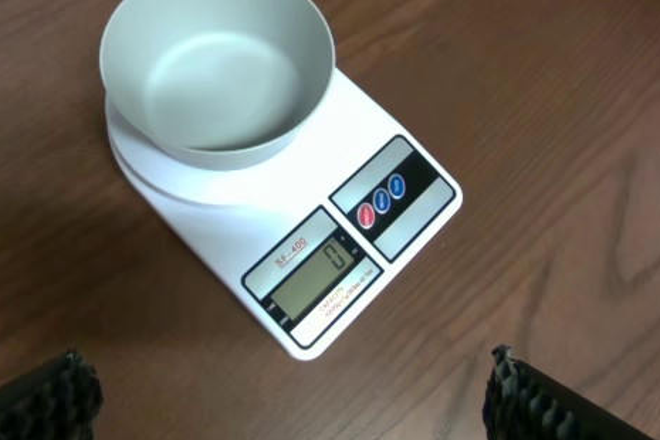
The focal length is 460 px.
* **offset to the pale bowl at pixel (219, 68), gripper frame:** left by 47 mm, up by 32 mm, forward by 223 mm
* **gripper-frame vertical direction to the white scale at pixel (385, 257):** down
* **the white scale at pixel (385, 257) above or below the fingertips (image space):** above
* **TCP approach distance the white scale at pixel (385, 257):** 171 mm
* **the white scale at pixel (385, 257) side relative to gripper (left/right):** right
